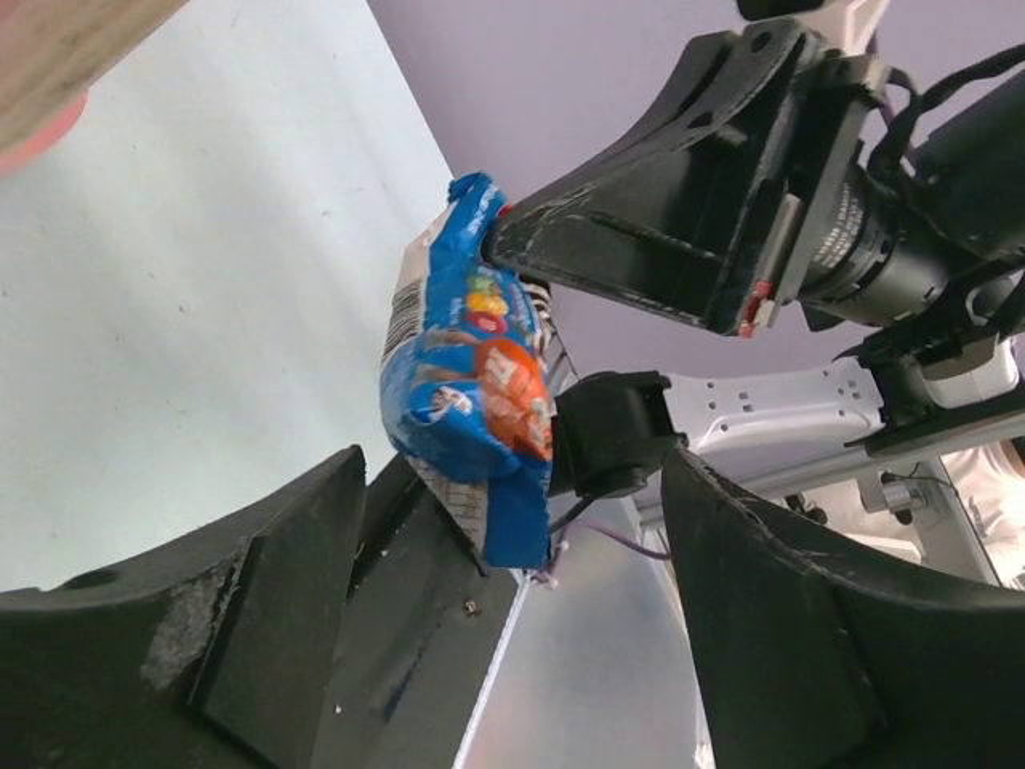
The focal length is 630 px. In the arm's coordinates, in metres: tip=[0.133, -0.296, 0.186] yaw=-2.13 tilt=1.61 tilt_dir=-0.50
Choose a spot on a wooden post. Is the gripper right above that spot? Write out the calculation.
Wooden post: at (58, 44)
Spot straight below the gripper: (510, 463)
Gap right in the picture ≈ -0.117 m
Gap up in the picture ≈ 0.113 m
Picture right, in the arm's axes = (cos(yaw), sin(yaw)) = (cos(-2.13), sin(-2.13)) = (-0.531, -0.848)
Picture up, in the arm's axes = (-sin(yaw), cos(yaw)) = (0.848, -0.531)
Move = gap right × picture right + gap up × picture up = -0.117 × (-0.531, -0.848) + 0.113 × (0.848, -0.531) = (0.158, 0.039) m
Target = tip + move = (0.133, -0.296) + (0.158, 0.039) = (0.291, -0.257) m
Distance to move = √(0.158² + 0.039²) = 0.163 m
Lined up (within 0.02 m)? 0.163 ≥ 0.02, so no
